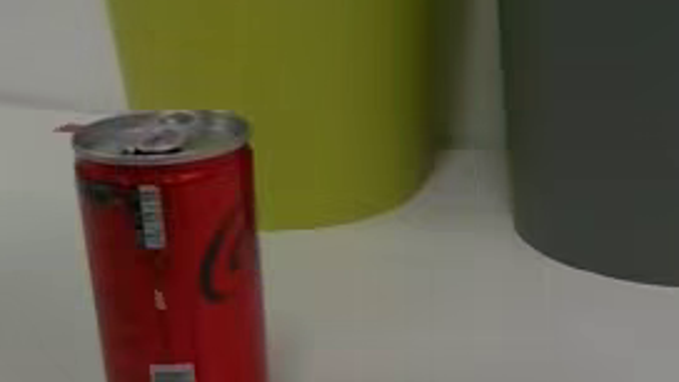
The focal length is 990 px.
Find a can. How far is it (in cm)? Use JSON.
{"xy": [170, 223], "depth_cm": 27.6}
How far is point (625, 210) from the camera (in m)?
0.430
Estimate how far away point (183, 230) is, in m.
0.279
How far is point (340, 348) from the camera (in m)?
0.390
